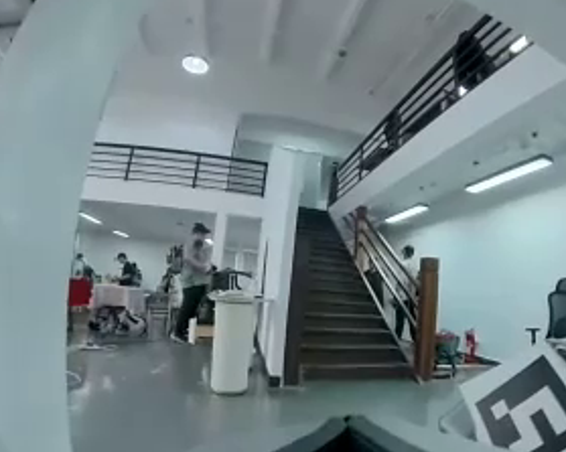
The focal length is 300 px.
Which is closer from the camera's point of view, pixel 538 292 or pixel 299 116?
pixel 538 292

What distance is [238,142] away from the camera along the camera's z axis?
7012 millimetres

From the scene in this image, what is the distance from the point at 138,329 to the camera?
4.280 meters

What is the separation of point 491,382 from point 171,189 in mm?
6931

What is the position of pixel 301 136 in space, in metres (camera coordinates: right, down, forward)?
(0.382, -2.084, 7.148)

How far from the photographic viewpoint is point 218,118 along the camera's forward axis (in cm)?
687.6

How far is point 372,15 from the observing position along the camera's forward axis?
461.9cm

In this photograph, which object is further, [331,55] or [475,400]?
[331,55]

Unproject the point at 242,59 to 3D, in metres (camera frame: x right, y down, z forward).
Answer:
(-0.943, -3.502, 6.338)

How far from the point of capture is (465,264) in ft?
13.164

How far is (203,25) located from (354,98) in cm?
353.8

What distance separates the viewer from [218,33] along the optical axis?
222.90 inches

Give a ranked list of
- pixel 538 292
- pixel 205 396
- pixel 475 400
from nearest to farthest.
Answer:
pixel 475 400 < pixel 205 396 < pixel 538 292

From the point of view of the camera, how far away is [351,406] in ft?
6.846

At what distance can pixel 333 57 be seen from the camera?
5746mm

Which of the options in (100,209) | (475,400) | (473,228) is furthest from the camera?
(100,209)

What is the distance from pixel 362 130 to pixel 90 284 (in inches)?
240.16

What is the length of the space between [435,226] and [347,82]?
378.0cm

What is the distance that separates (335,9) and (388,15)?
0.884 meters

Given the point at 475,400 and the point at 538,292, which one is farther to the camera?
the point at 538,292

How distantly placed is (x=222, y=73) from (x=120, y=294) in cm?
484.7

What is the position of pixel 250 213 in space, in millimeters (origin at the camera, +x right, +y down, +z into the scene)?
(-699, -265, 6731)

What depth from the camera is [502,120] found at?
222.6 centimetres
